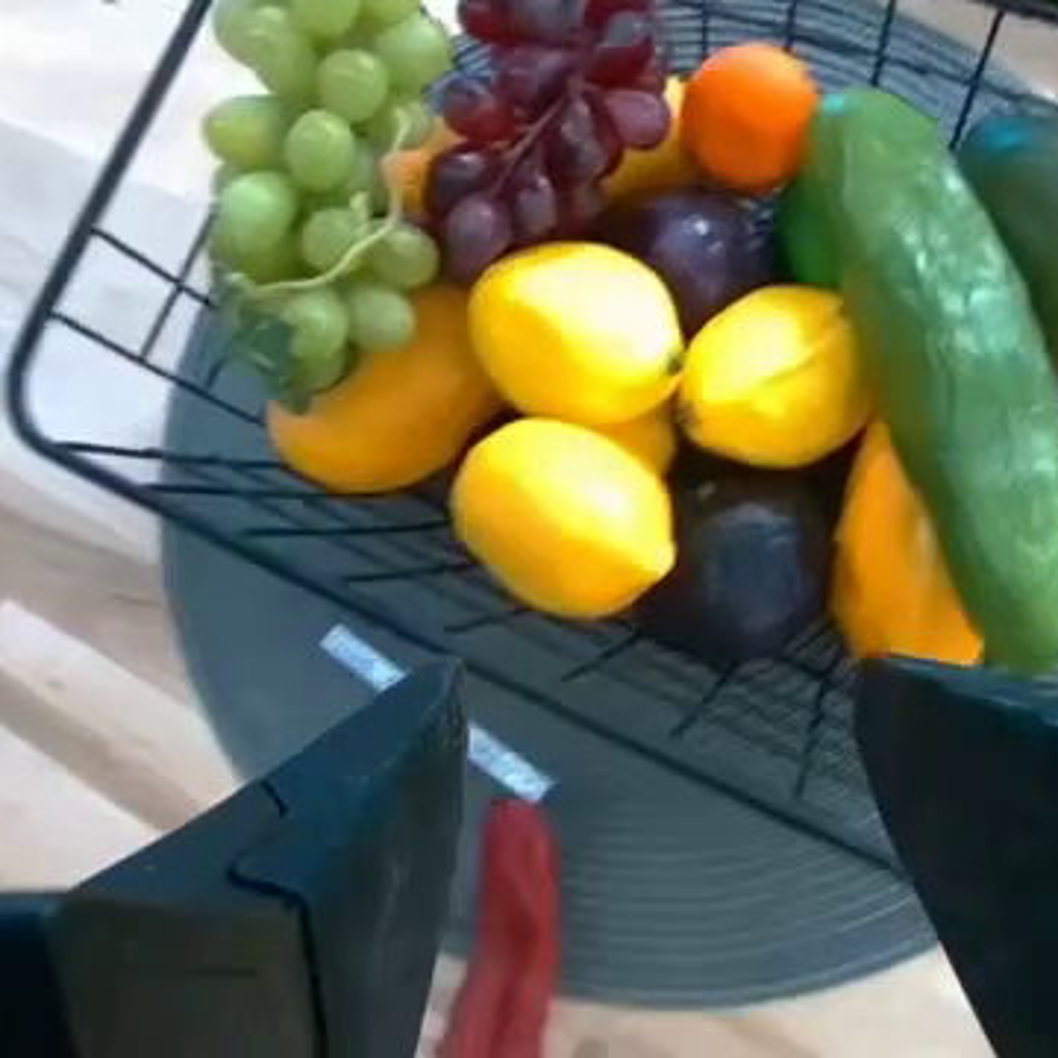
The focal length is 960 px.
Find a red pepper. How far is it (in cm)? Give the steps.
Position in the image: (498, 1012)
Edges: (478, 929), (556, 945)
Size in pixels = √((556 − 478)² + (945 − 929)²) = 80 px
Real size ≈ 2.5 cm
Depth = focal length × real size ÷ size in pixels = 960 × 2.5 ÷ 80 = 30.0 cm
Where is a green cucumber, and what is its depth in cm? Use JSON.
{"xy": [936, 298], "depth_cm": 24.6}
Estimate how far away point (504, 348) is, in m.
0.28
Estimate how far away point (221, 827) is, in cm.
6.6
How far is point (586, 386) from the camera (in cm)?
27.0
